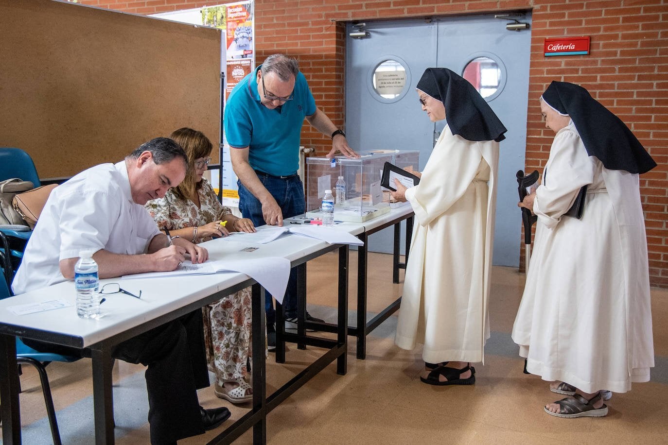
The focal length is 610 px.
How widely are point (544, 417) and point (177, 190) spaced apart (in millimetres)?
2124

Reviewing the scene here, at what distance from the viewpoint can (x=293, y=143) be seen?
3906mm

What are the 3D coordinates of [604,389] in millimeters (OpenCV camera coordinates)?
(1315, 815, 2980)

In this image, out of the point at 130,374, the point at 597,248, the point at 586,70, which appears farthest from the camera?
the point at 586,70

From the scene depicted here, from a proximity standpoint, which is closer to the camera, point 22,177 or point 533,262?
point 533,262

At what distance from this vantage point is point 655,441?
109 inches

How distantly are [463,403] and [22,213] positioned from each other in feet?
8.68

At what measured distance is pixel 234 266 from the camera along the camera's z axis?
8.02ft

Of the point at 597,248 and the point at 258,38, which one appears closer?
the point at 597,248

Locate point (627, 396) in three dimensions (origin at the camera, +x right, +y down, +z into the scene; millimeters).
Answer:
(1550, 921, 3234)

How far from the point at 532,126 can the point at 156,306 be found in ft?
14.4

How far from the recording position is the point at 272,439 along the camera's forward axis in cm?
275

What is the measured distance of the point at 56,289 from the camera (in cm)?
217

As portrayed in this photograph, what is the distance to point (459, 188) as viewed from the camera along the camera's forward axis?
3096 millimetres

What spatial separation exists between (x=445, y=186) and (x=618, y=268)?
890 mm

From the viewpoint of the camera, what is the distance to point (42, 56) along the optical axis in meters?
4.36

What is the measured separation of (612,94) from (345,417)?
3806mm

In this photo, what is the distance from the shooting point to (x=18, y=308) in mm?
1939

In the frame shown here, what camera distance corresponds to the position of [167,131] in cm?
548

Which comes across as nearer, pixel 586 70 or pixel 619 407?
pixel 619 407

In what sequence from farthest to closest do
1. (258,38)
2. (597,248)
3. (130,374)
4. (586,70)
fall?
1. (258,38)
2. (586,70)
3. (130,374)
4. (597,248)

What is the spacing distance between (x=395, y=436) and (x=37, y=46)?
3.58 meters

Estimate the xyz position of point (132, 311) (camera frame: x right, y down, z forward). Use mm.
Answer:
(-633, 279, 1923)
